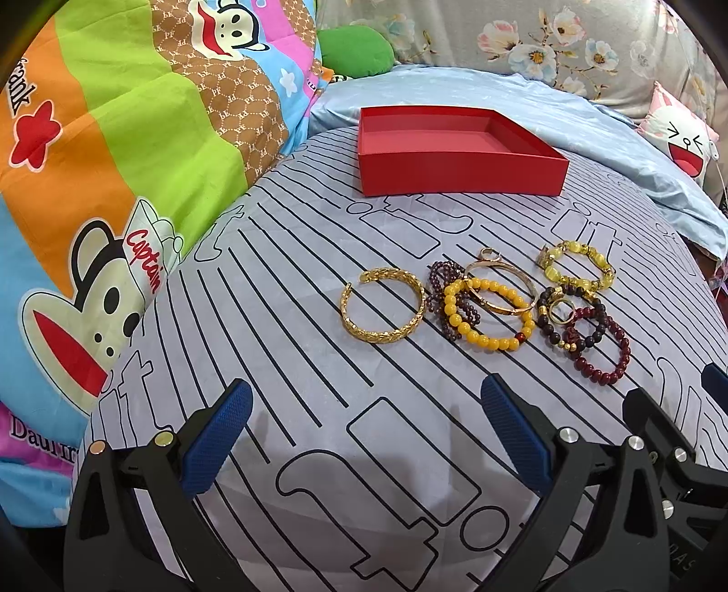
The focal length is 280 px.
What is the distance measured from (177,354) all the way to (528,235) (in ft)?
1.03

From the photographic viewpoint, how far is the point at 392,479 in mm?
118

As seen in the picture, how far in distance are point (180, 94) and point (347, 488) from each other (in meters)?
0.43

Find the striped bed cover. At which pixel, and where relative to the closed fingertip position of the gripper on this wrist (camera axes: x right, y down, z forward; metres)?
[282, 346], offset (-0.053, -0.002, 0.045)

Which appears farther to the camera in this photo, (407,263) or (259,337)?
(407,263)

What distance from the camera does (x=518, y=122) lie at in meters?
0.38

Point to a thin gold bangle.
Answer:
[501, 287]

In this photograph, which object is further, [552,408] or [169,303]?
[169,303]

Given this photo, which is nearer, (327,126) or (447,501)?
(447,501)

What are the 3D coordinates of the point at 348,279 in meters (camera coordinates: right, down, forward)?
(-0.011, -0.012, 0.208)

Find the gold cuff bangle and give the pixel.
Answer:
(382, 305)

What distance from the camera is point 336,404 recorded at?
14.8 cm

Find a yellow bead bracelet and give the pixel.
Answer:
[489,314]

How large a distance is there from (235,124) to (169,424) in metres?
0.38

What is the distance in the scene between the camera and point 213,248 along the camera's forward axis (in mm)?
250

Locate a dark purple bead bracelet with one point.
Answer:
(434, 279)

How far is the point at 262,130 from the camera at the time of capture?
33.9 centimetres

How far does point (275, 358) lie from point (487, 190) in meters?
0.26

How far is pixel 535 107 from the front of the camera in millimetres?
491

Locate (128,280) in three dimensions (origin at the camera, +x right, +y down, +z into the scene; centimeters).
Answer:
(-24.1, -1.6, 21.2)

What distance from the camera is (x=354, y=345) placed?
0.17 metres

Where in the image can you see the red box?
[455, 150]

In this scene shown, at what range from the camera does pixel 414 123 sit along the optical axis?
1.342ft
